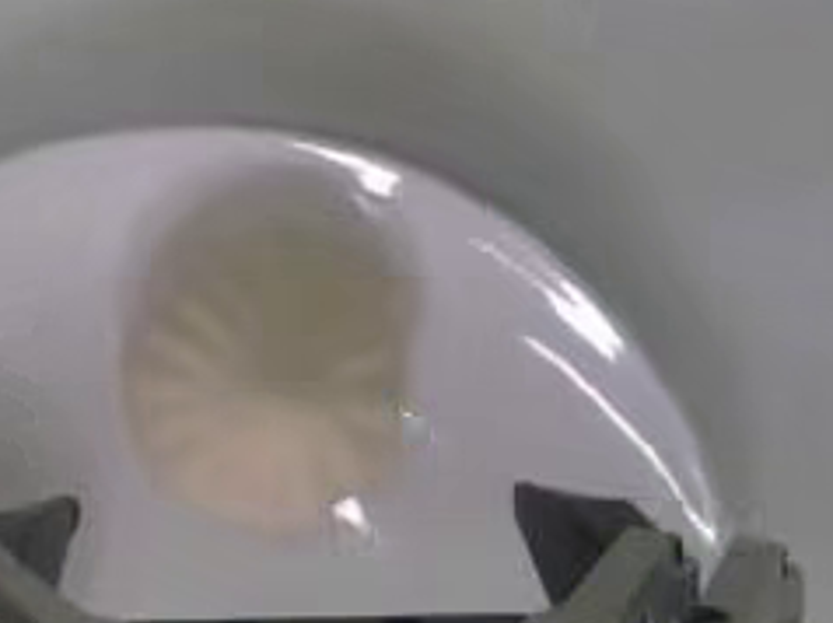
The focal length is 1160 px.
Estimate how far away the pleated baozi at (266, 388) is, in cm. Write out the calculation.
True span ~ 9.9 cm
Edge pixels: (255, 531), (283, 172)
Span in pixels = sqrt((283 - 255)**2 + (531 - 172)**2) = 360 px
Distance = focal length * true span / span in pixels = 1160 * 9.9 / 360 = 31.9 cm
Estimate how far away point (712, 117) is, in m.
0.369
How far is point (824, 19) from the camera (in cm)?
37.6
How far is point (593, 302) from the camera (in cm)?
33.1
